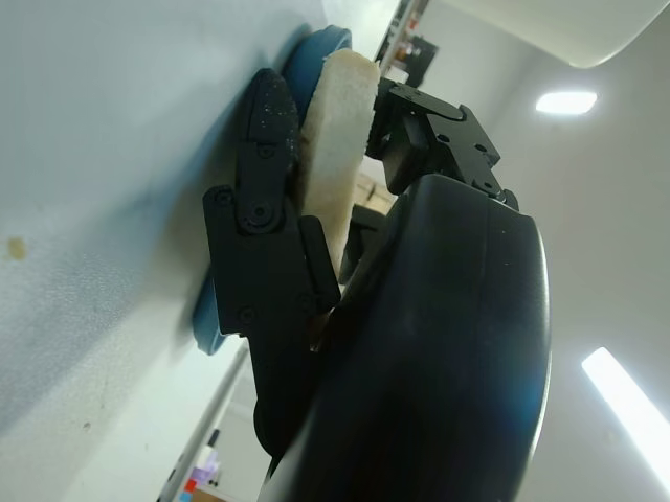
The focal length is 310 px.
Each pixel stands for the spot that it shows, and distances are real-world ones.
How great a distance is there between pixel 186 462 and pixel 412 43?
4.519 meters

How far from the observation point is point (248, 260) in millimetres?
77

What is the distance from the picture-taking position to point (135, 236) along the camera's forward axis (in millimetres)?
74

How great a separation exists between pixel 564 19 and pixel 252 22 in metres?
0.216

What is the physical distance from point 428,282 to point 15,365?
0.077 meters

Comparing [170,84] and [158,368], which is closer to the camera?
[170,84]

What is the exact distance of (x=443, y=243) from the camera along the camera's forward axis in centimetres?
6.5

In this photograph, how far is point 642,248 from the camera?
2.207 m

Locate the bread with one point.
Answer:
(337, 135)

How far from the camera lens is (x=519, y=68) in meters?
4.220

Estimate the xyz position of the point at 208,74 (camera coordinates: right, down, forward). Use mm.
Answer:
(-26, -39, 71)

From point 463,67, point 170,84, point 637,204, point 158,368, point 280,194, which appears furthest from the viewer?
point 463,67

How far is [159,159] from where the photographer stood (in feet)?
0.225

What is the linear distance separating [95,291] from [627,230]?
3.298m

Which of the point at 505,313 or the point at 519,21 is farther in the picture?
the point at 519,21

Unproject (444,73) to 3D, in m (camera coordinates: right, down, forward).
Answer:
(1.602, -2.284, 4.159)

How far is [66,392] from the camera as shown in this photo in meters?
0.076

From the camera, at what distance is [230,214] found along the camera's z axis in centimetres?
7.9
